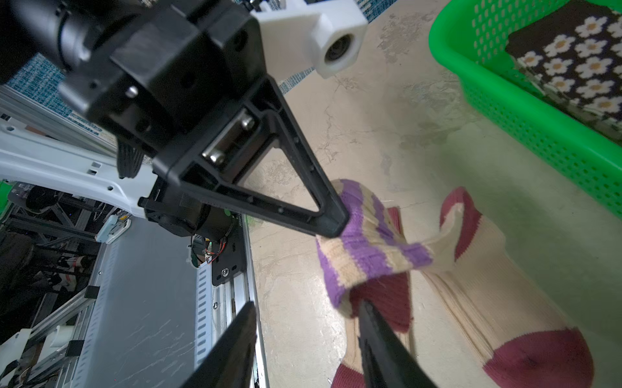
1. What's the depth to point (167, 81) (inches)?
3.2 in
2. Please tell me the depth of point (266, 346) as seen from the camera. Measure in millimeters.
293 mm
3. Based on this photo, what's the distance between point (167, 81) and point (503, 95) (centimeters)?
23.4 cm
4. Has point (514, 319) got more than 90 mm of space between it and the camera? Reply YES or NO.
YES
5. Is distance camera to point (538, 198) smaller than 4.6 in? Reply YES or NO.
NO
